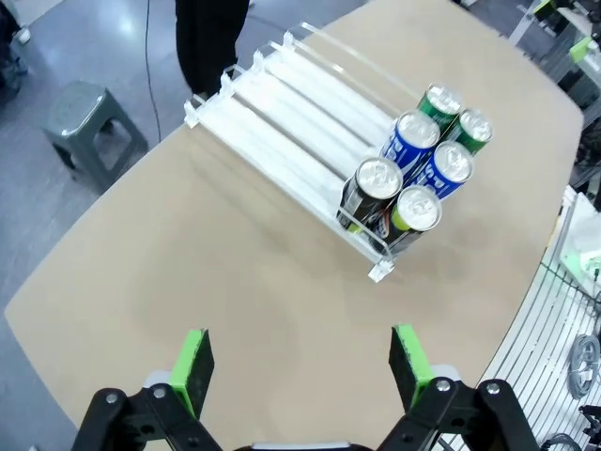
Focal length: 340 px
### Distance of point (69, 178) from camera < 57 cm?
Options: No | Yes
No

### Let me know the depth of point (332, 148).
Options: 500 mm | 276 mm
500 mm

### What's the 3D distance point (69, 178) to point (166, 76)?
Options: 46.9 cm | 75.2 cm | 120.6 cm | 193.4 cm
75.2 cm

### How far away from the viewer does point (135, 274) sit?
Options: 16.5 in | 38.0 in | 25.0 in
16.5 in

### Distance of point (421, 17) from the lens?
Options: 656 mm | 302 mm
656 mm

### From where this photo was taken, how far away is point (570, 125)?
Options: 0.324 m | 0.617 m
0.617 m

